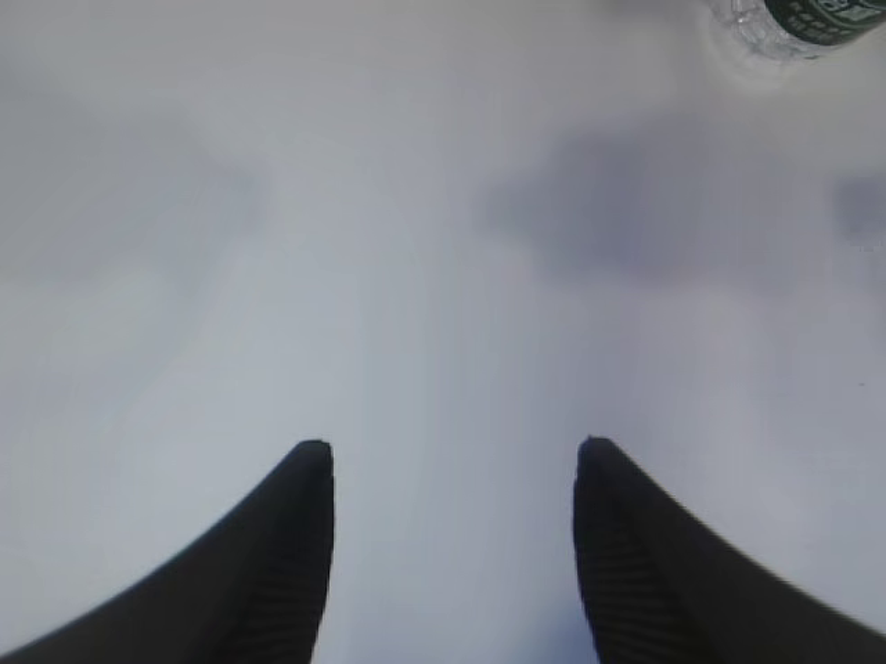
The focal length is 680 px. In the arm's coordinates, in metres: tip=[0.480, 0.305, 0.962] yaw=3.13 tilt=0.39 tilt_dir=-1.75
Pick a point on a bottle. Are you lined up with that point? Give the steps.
Bottle: pixel (782, 31)
Going straight down, the gripper lands at: (422, 387)
Error right in the picture ≈ 0.147 m
Error up in the picture ≈ 0.152 m
Picture right, in the arm's axes = (cos(yaw), sin(yaw)) = (cos(3.13), sin(3.13)) = (-1.000, 0.012)
Picture up, in the arm's axes = (-sin(yaw), cos(yaw)) = (-0.012, -1.000)
Move = error right × picture right + error up × picture up = 0.147 × (-1.000, 0.012) + 0.152 × (-0.012, -1.000) = (-0.149, -0.150) m
Target = tip + move = (0.480, 0.305) + (-0.149, -0.150) = (0.331, 0.155) m
Length of the move = √((-0.149)² + (-0.150)²) = 0.211 m
Lined up (within 0.02 m)? 0.211 ≥ 0.02, so no
